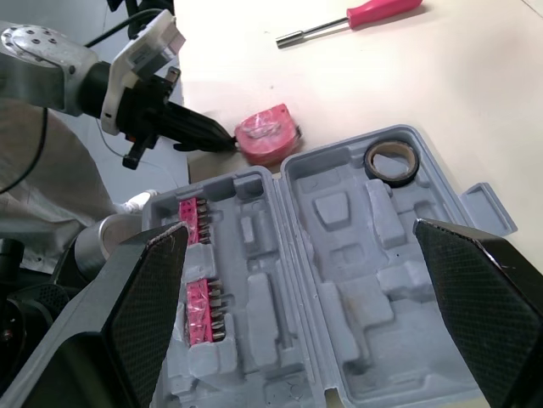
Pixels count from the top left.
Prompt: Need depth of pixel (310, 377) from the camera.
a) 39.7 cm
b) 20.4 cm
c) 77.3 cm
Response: b)

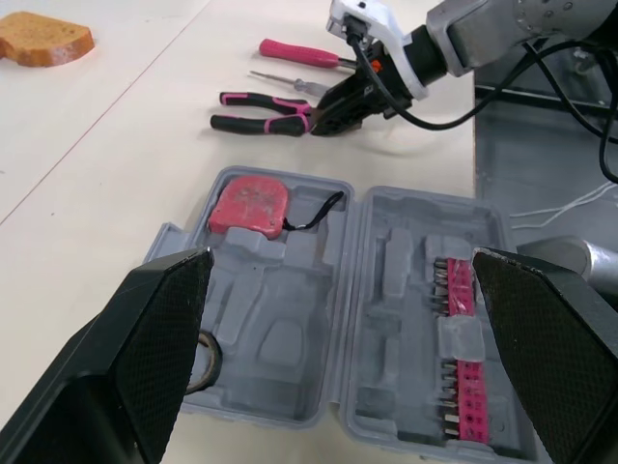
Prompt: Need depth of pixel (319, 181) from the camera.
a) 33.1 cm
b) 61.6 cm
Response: a)

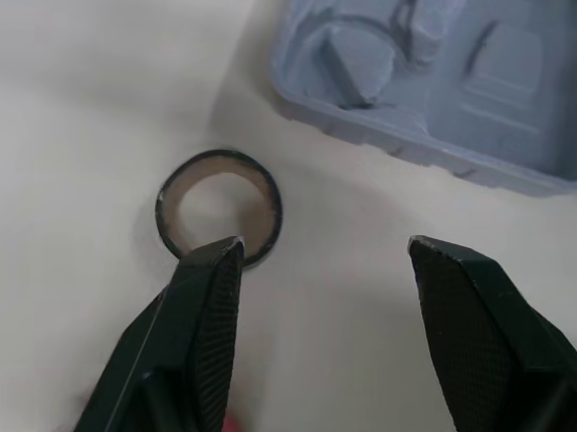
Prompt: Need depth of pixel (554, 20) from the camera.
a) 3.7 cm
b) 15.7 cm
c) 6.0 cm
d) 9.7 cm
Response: b)

